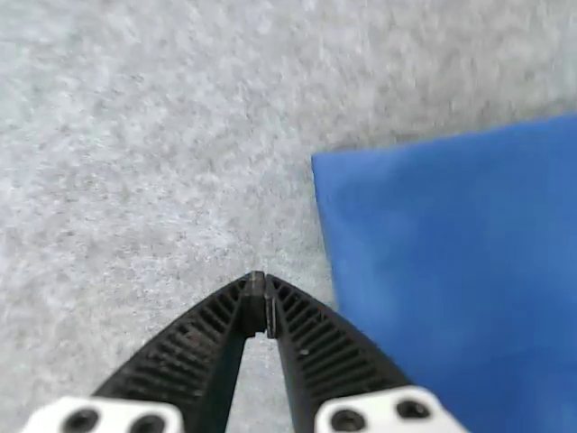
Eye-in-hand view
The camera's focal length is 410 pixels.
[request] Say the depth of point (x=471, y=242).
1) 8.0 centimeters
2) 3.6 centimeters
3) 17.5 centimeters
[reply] 3) 17.5 centimeters
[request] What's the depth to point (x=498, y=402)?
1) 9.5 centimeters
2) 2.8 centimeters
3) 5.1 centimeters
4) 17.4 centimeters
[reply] 4) 17.4 centimeters
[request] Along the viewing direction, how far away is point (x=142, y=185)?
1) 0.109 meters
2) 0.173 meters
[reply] 2) 0.173 meters
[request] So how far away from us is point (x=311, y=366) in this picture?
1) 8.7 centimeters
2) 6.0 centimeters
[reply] 1) 8.7 centimeters
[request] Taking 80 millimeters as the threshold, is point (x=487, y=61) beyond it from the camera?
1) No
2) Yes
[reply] 2) Yes
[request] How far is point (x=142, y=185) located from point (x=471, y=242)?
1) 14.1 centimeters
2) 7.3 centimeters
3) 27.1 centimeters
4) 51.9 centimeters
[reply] 1) 14.1 centimeters
